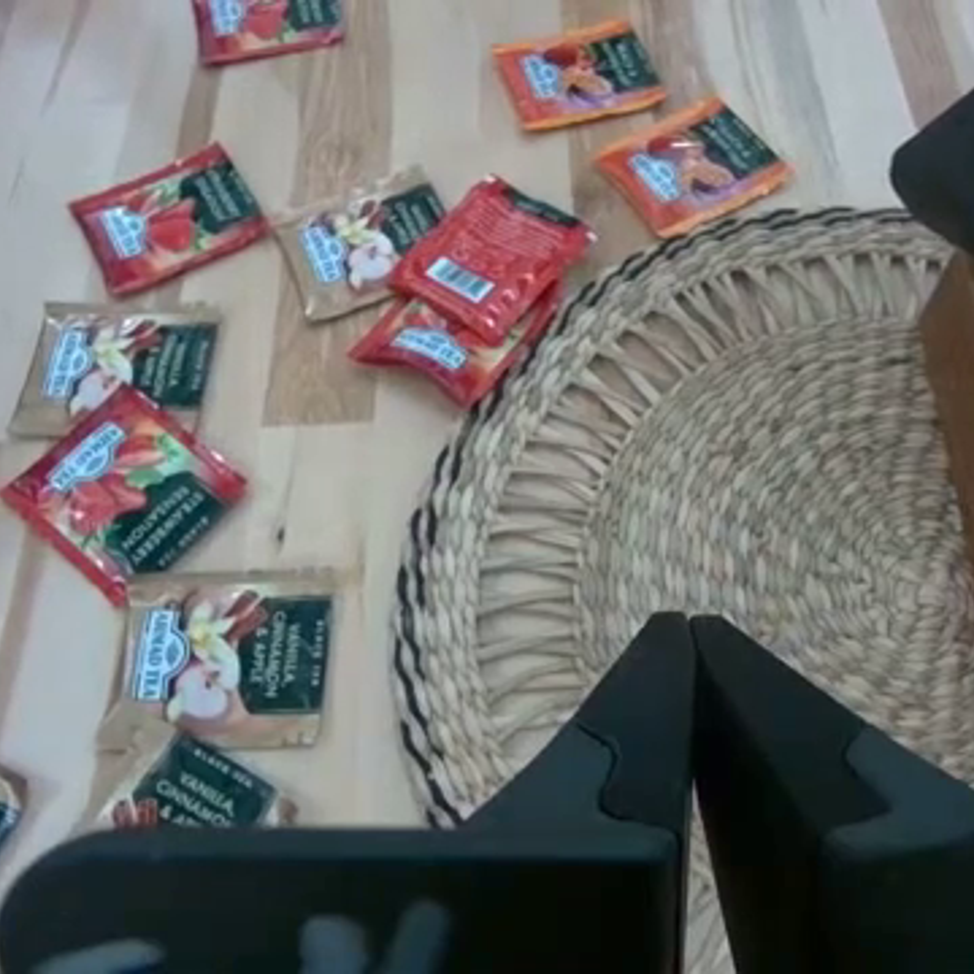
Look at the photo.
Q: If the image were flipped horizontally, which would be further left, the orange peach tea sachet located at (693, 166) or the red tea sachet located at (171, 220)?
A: The orange peach tea sachet
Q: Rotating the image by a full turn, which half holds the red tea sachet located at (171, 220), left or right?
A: Left
